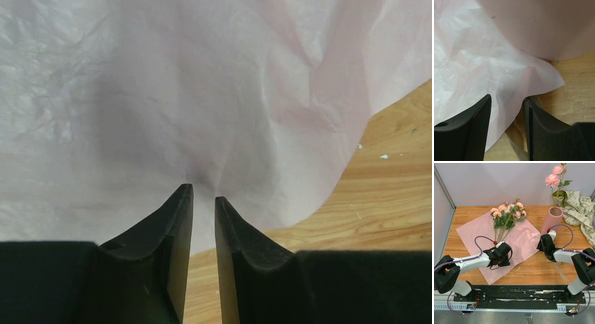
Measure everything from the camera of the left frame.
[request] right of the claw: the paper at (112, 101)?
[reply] no
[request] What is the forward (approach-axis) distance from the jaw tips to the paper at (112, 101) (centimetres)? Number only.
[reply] 2.4
